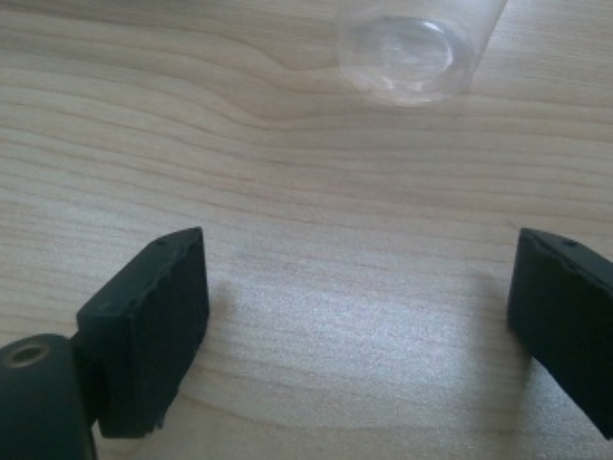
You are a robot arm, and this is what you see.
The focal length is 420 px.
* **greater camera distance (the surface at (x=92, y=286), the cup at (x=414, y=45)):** The cup at (x=414, y=45).
